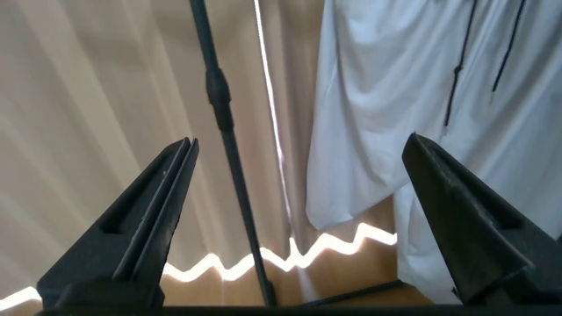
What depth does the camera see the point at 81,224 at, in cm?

82 centimeters

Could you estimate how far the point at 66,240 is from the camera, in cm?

85 centimeters

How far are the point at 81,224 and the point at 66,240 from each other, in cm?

9 centimeters

